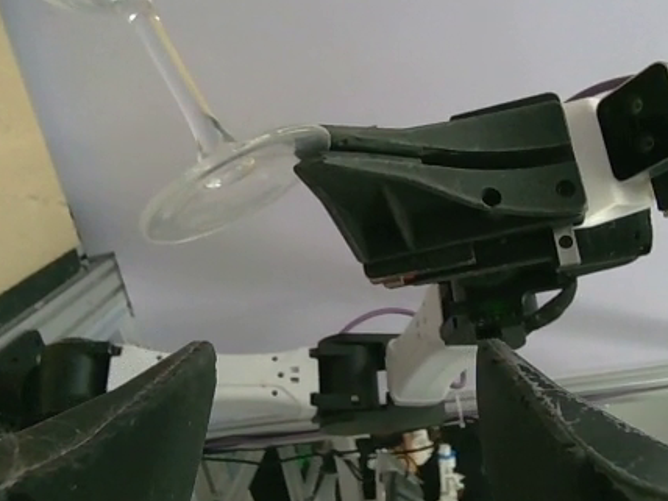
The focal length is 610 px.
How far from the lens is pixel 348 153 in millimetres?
213

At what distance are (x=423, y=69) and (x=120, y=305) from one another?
53.5 cm

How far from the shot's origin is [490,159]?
0.245 metres

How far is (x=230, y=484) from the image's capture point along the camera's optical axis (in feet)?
3.713

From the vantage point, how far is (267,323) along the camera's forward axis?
887 mm

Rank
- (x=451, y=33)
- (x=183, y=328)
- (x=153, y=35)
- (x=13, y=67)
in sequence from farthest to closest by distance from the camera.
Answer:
(x=183, y=328), (x=13, y=67), (x=451, y=33), (x=153, y=35)

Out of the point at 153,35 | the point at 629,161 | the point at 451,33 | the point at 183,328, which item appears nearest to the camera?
the point at 153,35

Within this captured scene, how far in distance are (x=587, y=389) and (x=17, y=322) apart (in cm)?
71.2

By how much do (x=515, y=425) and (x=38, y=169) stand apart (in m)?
0.788

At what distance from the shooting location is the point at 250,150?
0.190 m

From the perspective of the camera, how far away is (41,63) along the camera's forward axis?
0.799 metres

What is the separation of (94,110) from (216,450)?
0.518m

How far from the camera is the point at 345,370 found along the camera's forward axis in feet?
1.973

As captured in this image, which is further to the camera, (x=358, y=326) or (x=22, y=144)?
(x=358, y=326)

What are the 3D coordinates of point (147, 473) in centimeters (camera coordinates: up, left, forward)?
(-3.7, 3.1, 10.2)

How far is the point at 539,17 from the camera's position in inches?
26.76

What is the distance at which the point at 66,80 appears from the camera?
80.2 cm

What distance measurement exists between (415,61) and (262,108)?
20.1 cm

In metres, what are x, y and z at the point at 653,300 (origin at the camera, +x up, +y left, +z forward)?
(-0.066, -0.423, 0.773)

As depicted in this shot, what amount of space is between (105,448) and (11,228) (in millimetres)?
708

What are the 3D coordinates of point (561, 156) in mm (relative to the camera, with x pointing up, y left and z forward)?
(40, -98, 254)

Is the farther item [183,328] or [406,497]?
[183,328]

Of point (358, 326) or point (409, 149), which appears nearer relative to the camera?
point (409, 149)
